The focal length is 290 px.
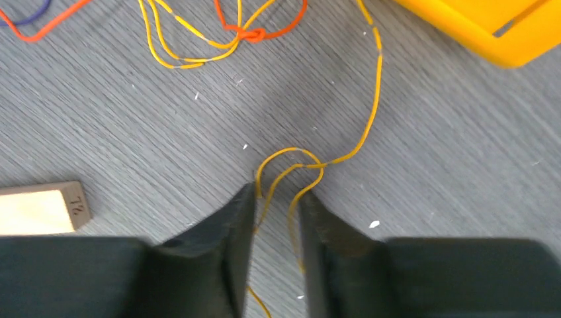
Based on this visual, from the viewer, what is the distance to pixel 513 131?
0.138 meters

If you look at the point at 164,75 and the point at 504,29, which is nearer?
the point at 504,29

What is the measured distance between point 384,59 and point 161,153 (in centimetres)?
12.1

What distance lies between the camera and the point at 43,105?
0.489 feet

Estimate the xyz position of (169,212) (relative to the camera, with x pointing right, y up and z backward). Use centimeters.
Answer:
(-6.3, -2.9, -16.0)

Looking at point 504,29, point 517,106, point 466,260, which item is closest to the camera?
point 466,260

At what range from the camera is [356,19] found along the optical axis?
0.427 ft

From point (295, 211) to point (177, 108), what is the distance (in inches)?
3.21

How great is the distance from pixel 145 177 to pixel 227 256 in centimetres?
10.6

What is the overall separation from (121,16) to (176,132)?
6.0 cm

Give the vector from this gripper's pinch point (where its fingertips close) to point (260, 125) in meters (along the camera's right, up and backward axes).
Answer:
(-0.008, 0.034, 0.005)

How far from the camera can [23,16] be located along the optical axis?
0.139 metres

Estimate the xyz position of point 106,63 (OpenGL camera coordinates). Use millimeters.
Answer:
(-88, 48, -142)

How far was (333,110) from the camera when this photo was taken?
0.462 feet

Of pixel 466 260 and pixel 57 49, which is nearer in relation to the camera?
pixel 466 260

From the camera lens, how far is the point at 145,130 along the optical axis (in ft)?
0.489

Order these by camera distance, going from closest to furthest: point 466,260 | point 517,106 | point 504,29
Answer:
point 466,260 → point 504,29 → point 517,106

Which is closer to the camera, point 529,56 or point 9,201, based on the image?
point 529,56

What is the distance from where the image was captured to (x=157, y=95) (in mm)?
144

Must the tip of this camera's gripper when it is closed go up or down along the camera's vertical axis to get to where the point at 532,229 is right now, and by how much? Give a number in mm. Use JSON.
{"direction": "down", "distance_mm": 20}

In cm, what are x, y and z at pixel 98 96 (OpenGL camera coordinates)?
(-9.5, 3.3, -14.6)

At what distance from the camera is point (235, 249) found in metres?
0.084

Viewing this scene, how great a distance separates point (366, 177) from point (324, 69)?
0.192 ft

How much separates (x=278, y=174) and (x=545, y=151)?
132 millimetres

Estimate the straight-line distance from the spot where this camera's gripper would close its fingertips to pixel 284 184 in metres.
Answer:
0.006

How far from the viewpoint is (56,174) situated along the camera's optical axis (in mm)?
158

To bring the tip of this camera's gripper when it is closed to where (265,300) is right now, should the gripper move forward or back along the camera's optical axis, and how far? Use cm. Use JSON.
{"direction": "forward", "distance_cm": 2.1}
